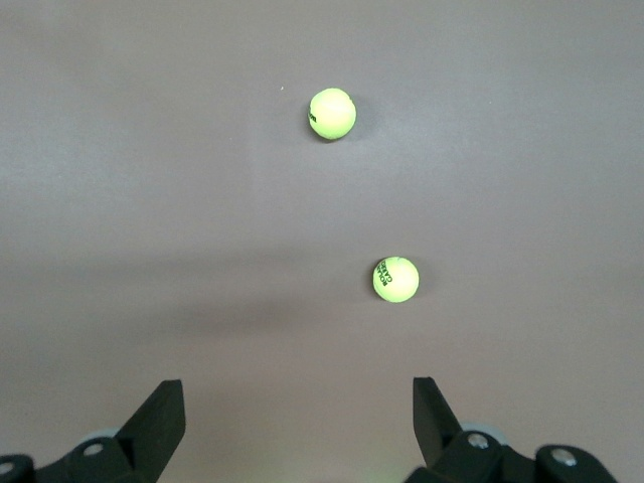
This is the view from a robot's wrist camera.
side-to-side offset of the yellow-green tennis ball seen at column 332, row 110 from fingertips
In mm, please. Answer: 26 millimeters right
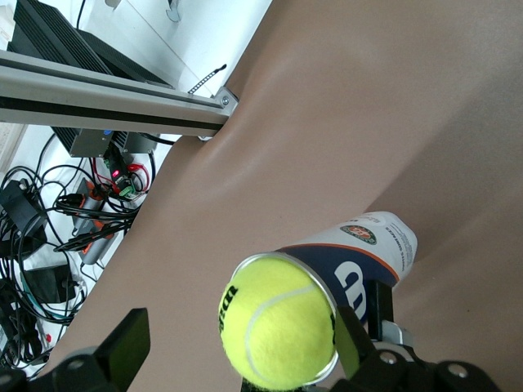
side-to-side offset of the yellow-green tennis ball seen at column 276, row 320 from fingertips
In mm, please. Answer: 17 millimeters right
